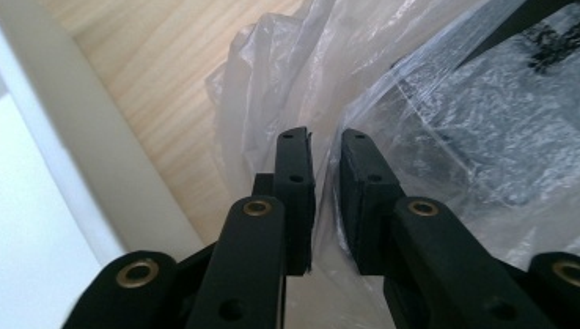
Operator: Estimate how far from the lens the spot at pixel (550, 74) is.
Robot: ~13.2 centimeters
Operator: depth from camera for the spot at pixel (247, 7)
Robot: ~17.2 centimeters
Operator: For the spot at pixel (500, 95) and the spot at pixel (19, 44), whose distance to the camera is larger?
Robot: The spot at pixel (500, 95)
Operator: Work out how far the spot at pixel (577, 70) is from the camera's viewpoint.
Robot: ~13.0 centimeters
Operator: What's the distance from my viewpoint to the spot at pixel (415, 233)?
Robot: ~6.6 centimeters
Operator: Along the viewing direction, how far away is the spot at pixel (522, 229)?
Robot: ~11.8 centimeters
